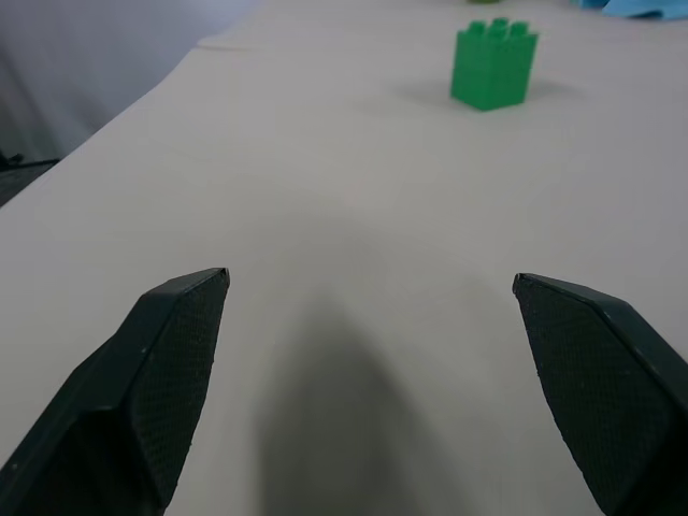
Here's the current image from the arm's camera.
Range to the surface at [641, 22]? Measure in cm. About 38.6 cm.
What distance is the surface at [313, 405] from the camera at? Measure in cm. About 10.5 cm.
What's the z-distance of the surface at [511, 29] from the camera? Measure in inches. About 9.1 in.
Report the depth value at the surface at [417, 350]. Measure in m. About 0.114 m.
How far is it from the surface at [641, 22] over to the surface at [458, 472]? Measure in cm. About 47.0 cm.
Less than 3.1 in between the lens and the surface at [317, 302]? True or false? False.
